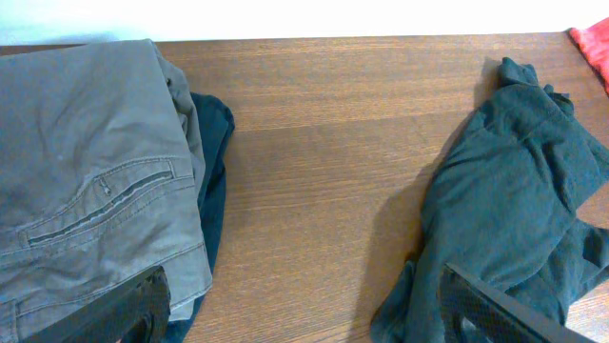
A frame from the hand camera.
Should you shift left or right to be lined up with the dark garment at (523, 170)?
Right, no doubt.
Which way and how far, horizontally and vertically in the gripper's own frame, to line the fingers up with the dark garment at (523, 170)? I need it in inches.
Shift 12 in to the right and 4 in down.
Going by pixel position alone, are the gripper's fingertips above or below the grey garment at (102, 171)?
The gripper's fingertips appear below the grey garment at (102, 171) in the photo.
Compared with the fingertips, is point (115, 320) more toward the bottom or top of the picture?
Point (115, 320) is closer to the bottom edge than the fingertips.
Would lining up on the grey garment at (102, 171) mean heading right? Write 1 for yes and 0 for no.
0
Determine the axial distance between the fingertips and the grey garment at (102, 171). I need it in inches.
6 in more.
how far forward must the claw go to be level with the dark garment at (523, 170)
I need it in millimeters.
Close to 303 mm.
